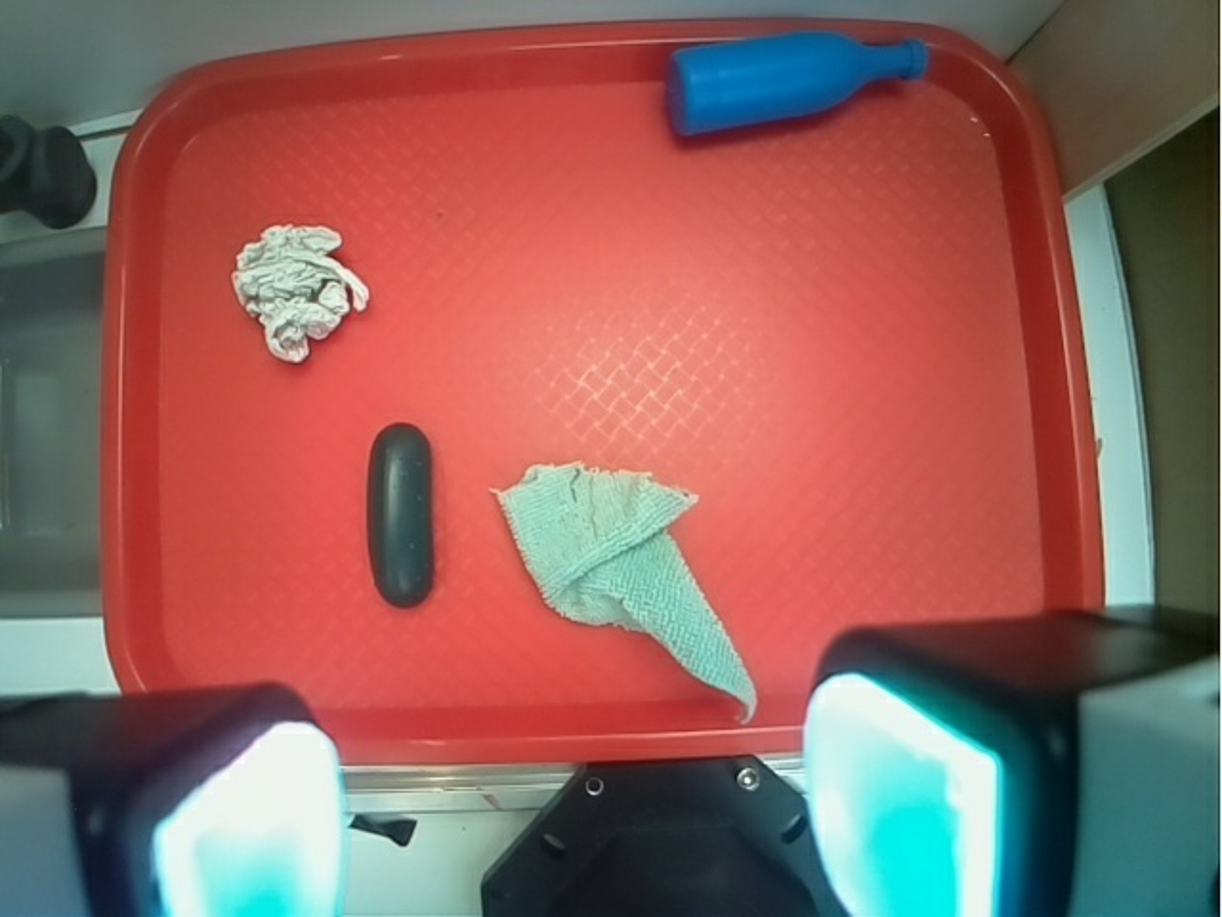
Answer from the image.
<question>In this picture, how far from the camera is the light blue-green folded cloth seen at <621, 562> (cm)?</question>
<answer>27.0 centimeters</answer>
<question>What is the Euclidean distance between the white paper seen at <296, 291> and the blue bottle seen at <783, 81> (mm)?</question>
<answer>241 millimeters</answer>
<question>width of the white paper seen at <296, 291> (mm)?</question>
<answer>49 millimeters</answer>
